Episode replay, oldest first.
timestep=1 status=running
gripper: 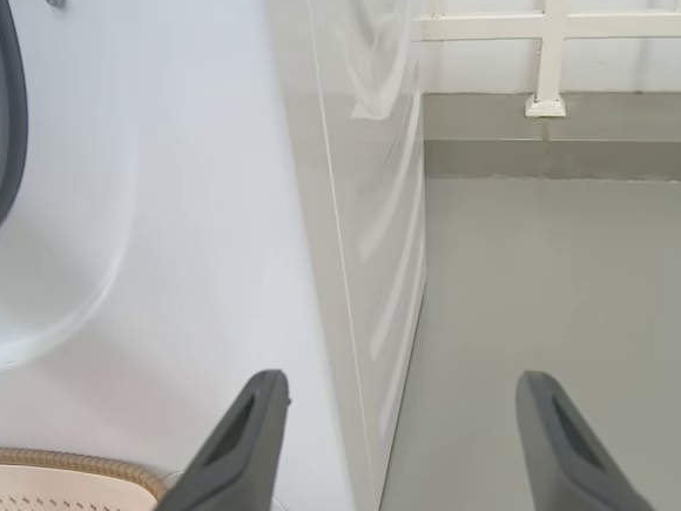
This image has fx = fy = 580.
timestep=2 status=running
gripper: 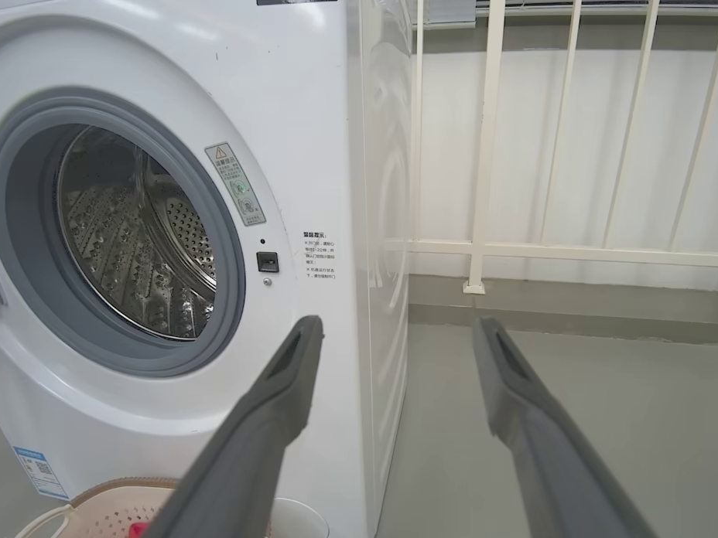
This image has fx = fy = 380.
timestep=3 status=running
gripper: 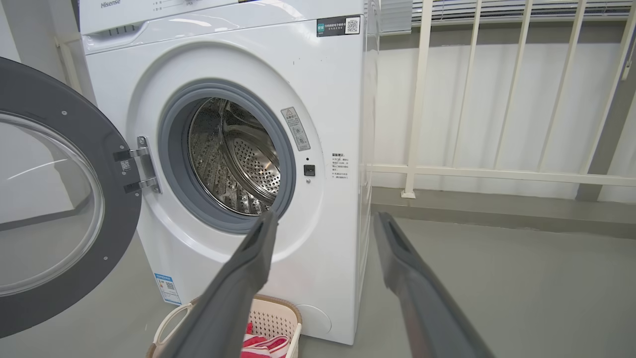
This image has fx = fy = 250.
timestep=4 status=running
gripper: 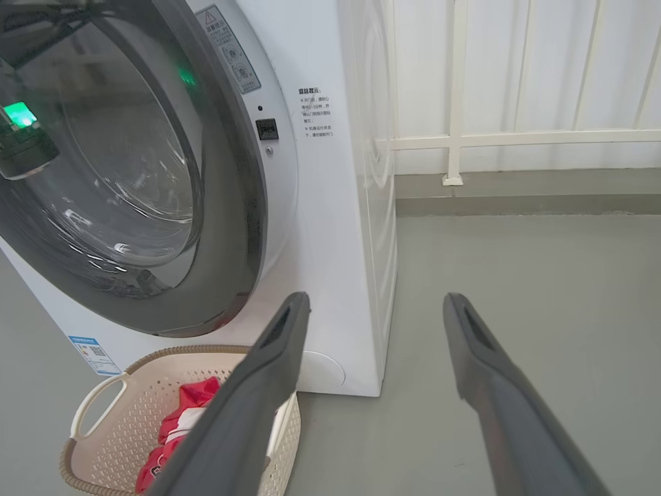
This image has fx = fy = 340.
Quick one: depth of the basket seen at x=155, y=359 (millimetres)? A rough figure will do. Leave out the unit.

593

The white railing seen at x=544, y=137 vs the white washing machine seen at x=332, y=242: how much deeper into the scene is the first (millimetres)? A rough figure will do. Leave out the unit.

721

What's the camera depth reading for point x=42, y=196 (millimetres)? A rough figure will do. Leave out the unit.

515

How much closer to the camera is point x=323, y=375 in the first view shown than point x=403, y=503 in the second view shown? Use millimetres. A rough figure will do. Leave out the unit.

287

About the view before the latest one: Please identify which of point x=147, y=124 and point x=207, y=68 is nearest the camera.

point x=207, y=68

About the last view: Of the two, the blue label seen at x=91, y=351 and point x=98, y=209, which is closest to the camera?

point x=98, y=209

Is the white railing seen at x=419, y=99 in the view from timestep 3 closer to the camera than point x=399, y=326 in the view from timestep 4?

no

